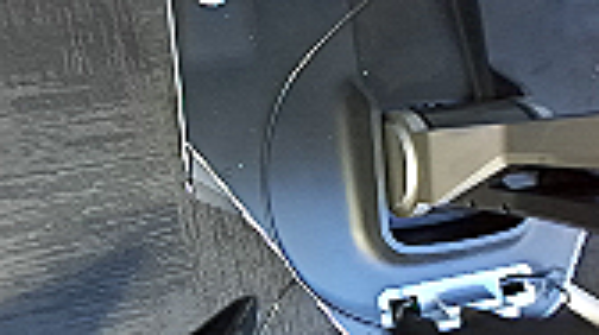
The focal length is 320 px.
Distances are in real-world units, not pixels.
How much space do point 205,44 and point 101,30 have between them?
1.216 feet

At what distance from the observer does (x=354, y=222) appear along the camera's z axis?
39.6 centimetres

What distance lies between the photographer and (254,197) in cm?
38.4

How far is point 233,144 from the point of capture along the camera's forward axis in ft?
1.26

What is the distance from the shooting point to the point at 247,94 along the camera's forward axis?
1.282ft

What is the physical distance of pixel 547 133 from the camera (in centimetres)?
20.9

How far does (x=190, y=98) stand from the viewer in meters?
0.38

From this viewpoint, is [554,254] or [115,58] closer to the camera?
[554,254]

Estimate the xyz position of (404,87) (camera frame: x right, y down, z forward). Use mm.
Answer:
(153, -125, 448)

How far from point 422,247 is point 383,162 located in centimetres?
11.7

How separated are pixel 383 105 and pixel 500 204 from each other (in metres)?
0.22

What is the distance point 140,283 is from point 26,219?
0.25m

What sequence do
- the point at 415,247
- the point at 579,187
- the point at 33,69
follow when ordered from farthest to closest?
1. the point at 33,69
2. the point at 415,247
3. the point at 579,187

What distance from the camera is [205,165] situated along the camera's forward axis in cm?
37.9

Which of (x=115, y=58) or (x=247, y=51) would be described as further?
(x=115, y=58)

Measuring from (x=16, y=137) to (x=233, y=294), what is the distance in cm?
52.9

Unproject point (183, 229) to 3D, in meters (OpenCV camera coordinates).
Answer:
(-0.237, 0.114, 0.679)

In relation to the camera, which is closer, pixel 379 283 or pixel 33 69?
pixel 379 283

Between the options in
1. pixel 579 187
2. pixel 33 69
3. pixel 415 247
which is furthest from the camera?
pixel 33 69

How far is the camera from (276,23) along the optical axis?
1.313 feet

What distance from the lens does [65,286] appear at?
0.64 meters

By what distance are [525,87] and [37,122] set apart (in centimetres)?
81.0

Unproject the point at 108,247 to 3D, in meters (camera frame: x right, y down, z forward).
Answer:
(-0.379, 0.145, 0.648)
